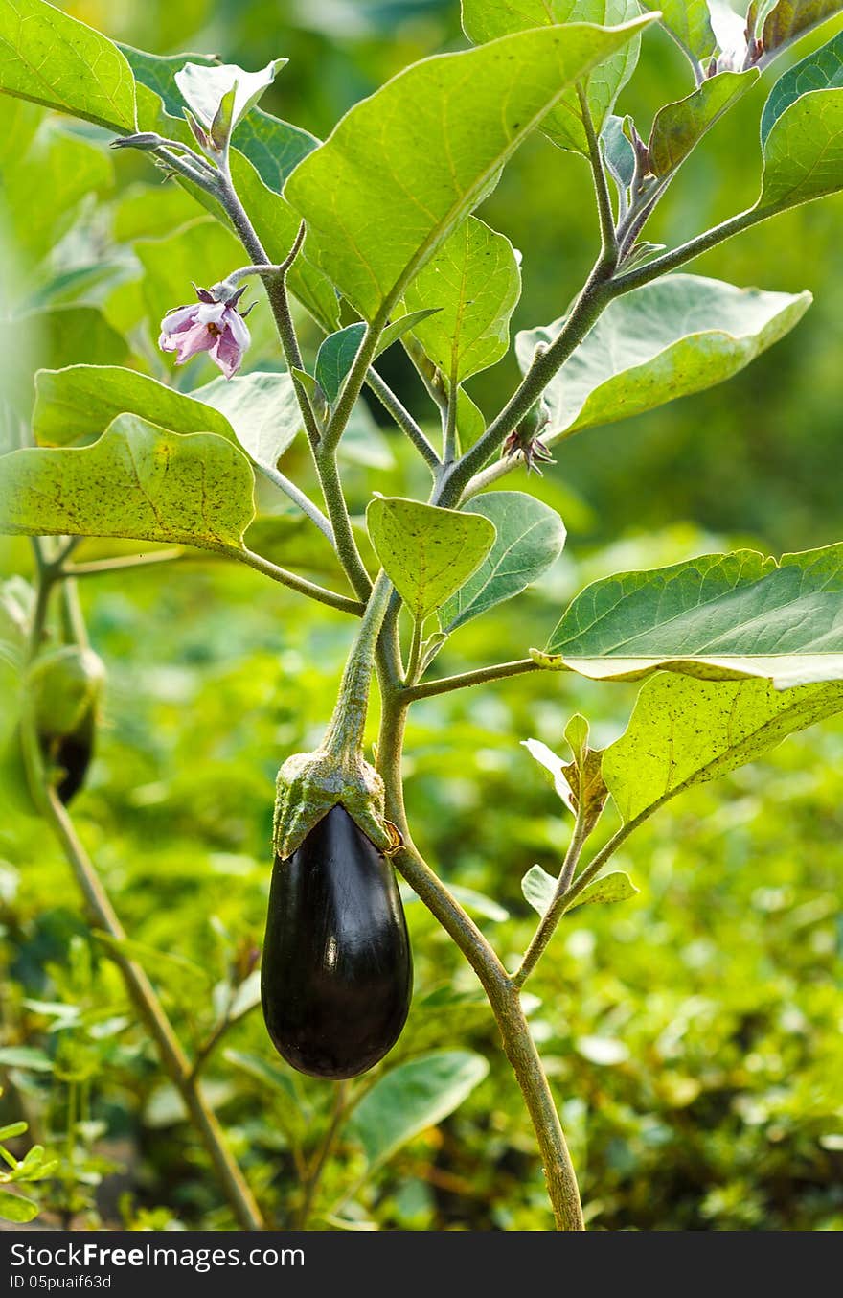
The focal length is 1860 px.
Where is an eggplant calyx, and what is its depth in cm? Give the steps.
Pixel: (329, 792)
Opposite edges: (277, 795), (383, 803)
Apparent size = sqrt((383 - 277)^2 + (803 - 795)^2) = 106 px
Physical size: about 5.2 cm
Depth = focal length * physical size / apparent size = 1860 * 5.2 / 106 = 91.2 cm
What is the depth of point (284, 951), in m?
0.904
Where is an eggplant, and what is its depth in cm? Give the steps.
Pixel: (336, 954)
Opposite edges: (336, 806), (336, 1078)
Apparent size = 1078 - 806 = 272 px
Physical size: about 13.2 cm
Depth = focal length * physical size / apparent size = 1860 * 13.2 / 272 = 90.3 cm
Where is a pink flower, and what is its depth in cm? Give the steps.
Pixel: (208, 331)
Opposite edges: (161, 327), (249, 336)
Apparent size = sqrt((249 - 161)^2 + (336 - 327)^2) = 88 px
Physical size: about 4.4 cm
Depth = focal length * physical size / apparent size = 1860 * 4.4 / 88 = 93.0 cm
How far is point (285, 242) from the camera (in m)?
0.997
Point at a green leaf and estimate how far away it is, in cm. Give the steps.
Pixel: (431, 154)
Opposite edges: (314, 259), (644, 19)
Apparent size = sqrt((644 - 314)^2 + (259 - 19)^2) = 408 px
Physical size: about 18.0 cm
Depth = focal length * physical size / apparent size = 1860 * 18.0 / 408 = 82.1 cm
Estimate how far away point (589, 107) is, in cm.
89.7
